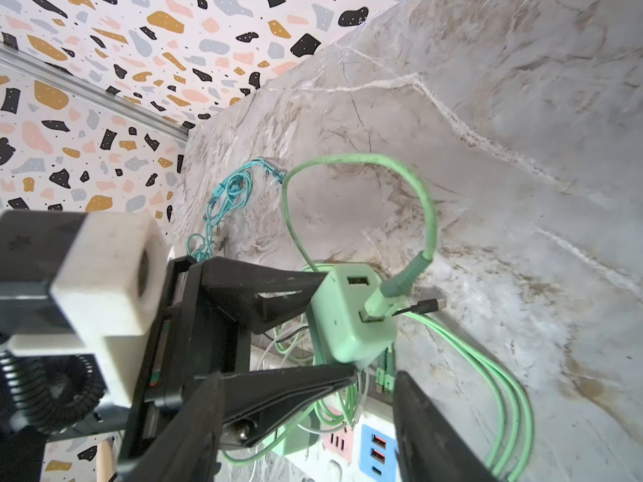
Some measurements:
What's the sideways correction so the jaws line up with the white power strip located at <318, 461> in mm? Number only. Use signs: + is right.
+9
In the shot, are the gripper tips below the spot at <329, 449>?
no
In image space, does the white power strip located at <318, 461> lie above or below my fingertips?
below
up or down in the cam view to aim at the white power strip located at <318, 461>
down
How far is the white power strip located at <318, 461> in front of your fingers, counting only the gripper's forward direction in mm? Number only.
89
